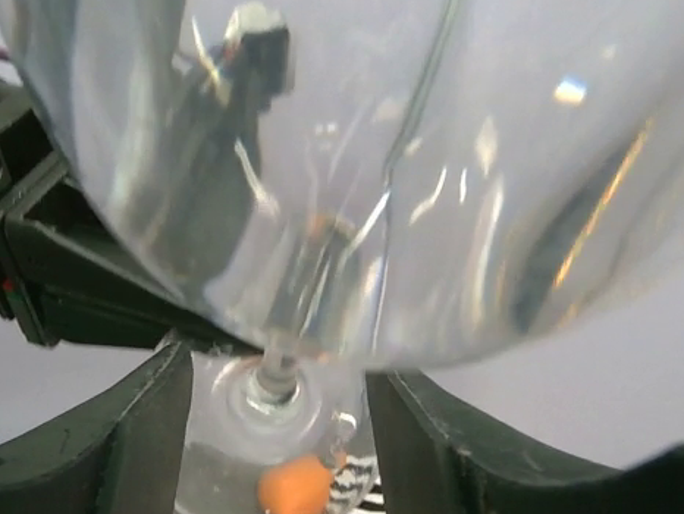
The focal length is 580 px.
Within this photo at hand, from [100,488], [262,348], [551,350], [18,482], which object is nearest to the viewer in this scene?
[18,482]

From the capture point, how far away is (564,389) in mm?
724

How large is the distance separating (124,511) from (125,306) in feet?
0.27

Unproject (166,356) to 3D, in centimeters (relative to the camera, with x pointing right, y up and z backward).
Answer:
(-4.0, -2.3, -12.7)

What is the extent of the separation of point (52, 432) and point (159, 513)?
3.6cm

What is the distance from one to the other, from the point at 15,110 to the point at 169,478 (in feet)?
0.41

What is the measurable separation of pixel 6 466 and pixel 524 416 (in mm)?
767

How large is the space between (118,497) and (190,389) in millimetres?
61

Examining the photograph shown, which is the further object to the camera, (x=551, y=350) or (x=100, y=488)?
(x=551, y=350)

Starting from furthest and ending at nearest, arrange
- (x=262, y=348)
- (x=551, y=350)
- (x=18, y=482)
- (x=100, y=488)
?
(x=551, y=350), (x=262, y=348), (x=100, y=488), (x=18, y=482)

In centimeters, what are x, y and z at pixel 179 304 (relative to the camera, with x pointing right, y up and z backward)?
(-4.5, -1.3, -15.6)

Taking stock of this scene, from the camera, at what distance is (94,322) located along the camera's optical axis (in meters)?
0.17

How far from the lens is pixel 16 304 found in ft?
0.56

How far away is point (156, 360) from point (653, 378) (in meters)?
0.66

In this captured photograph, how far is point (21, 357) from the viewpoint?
0.60 m

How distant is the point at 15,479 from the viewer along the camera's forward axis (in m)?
0.06

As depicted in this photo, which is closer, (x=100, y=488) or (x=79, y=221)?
(x=100, y=488)

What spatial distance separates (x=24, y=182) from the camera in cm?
16.0

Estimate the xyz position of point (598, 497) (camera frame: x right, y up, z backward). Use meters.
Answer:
(0.020, -0.018, -0.045)

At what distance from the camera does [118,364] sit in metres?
0.67

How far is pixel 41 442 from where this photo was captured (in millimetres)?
78

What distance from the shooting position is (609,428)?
0.68 m

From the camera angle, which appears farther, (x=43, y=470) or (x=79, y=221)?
(x=79, y=221)
